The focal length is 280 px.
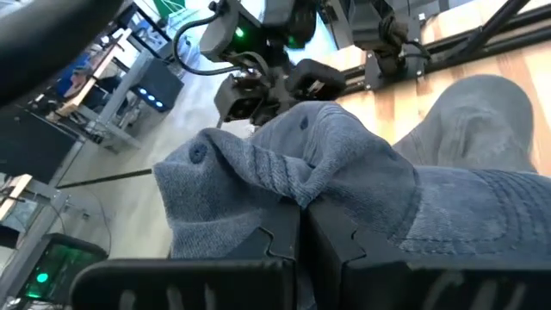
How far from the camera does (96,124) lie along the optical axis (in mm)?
3743

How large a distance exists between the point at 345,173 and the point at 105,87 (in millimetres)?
4762

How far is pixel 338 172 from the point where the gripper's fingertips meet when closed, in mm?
20

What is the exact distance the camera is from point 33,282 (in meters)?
2.106

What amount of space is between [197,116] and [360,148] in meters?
3.442

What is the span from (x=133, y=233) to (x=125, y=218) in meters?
0.327

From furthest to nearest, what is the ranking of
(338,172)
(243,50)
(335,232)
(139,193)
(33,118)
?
(33,118), (139,193), (243,50), (338,172), (335,232)

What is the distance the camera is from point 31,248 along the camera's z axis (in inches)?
86.44

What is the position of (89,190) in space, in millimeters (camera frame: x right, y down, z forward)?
(-2544, 438, 3749)

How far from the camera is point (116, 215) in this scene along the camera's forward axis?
2.942 metres

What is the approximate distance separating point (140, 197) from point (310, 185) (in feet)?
10.302

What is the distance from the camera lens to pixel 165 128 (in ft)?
12.212

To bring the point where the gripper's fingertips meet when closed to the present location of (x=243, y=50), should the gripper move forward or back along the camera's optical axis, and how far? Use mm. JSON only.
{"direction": "forward", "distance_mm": 232}

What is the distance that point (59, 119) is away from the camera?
3.765 m

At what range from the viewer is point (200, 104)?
3530 mm

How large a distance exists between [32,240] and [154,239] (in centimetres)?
99.7

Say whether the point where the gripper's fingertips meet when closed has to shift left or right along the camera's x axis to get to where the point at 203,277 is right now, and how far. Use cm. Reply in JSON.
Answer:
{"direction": "left", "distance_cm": 1.9}

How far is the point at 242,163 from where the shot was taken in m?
0.110

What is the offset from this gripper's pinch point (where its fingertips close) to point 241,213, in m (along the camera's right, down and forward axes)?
(-0.025, 0.004, 0.010)

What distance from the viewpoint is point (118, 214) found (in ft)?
9.652

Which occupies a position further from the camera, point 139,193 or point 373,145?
point 139,193

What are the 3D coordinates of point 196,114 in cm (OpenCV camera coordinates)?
(-99.0, -53.3, 341.8)

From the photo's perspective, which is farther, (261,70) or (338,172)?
(261,70)

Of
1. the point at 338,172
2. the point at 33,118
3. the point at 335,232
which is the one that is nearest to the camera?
the point at 335,232

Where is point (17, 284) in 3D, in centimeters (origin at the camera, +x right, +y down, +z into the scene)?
(-193.0, 93.7, 205.6)

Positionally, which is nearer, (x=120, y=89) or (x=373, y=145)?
(x=373, y=145)

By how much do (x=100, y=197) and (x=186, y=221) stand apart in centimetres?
399.5
